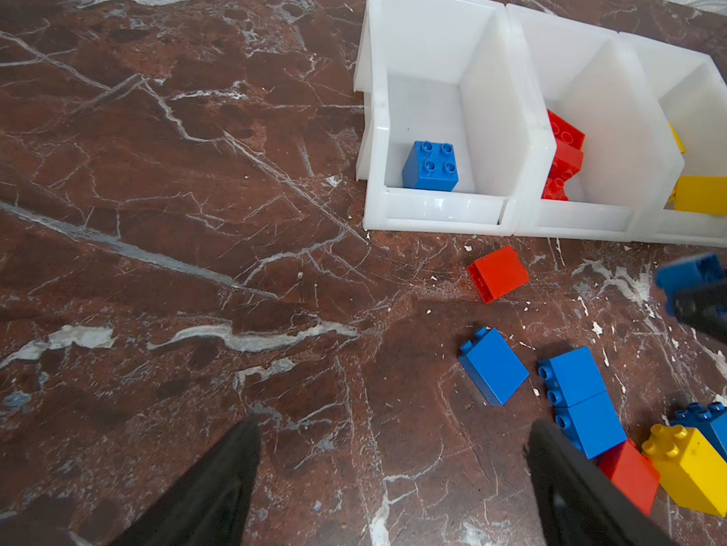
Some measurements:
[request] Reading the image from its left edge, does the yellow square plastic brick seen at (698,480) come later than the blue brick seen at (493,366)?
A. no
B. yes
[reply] B. yes
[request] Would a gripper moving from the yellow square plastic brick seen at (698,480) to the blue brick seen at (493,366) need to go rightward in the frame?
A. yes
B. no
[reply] B. no
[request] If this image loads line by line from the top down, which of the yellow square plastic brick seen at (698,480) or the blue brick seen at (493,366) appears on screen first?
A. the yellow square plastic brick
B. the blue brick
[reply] B. the blue brick
